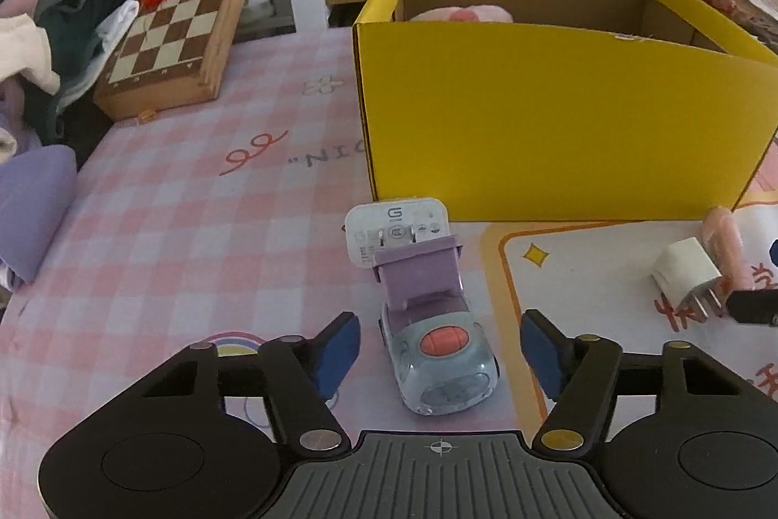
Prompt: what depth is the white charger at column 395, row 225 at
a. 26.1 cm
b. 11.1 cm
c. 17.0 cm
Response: c

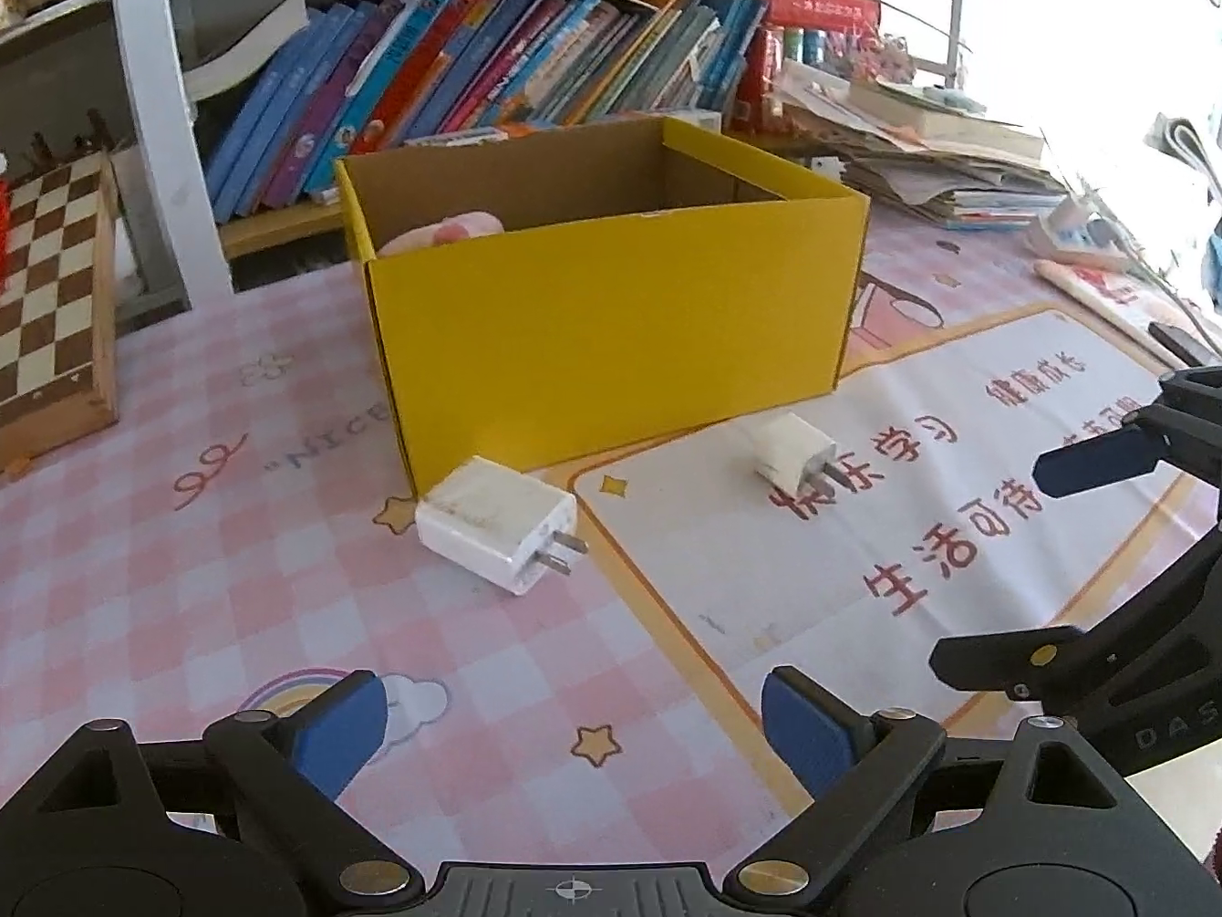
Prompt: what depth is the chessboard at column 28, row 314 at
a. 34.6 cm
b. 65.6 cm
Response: a

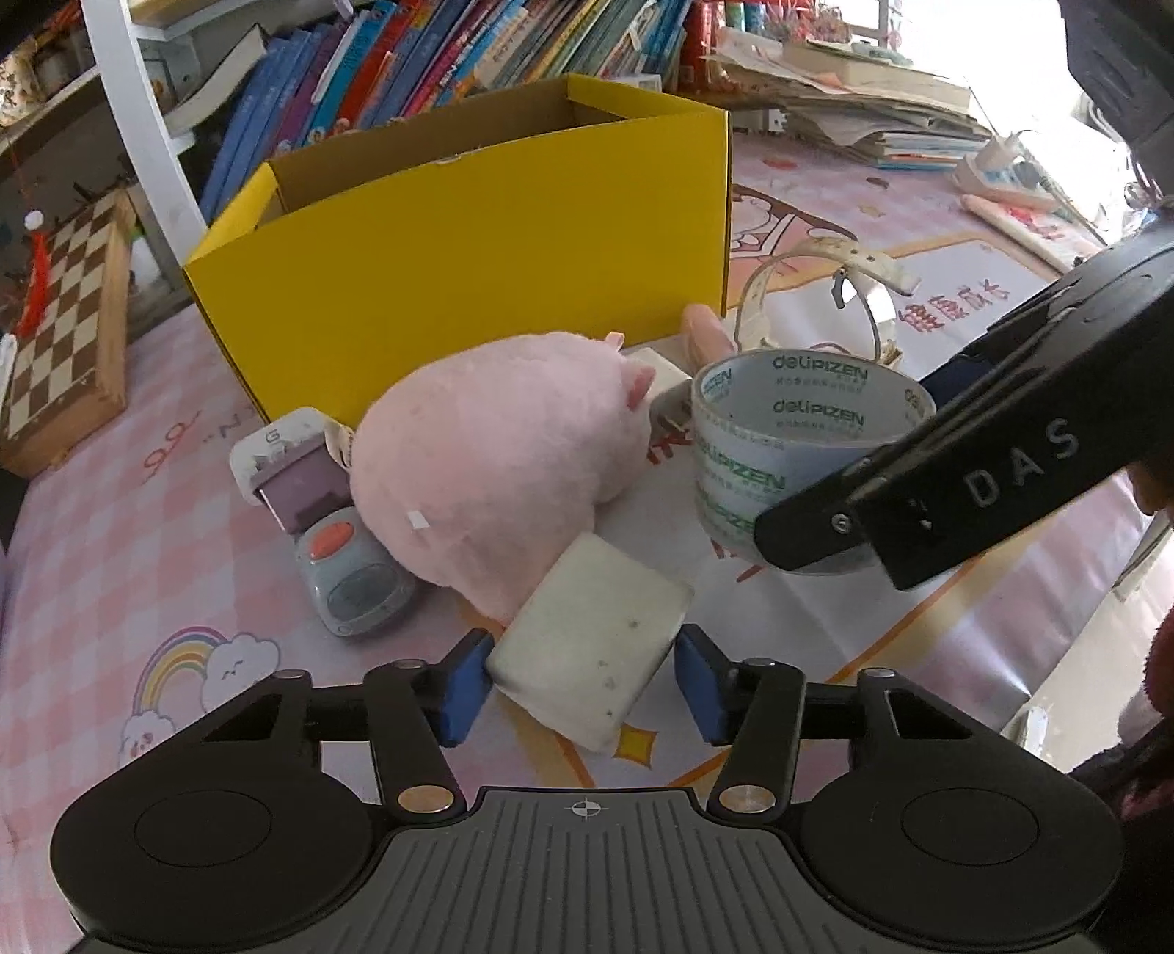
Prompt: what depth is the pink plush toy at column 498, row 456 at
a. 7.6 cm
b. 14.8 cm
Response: b

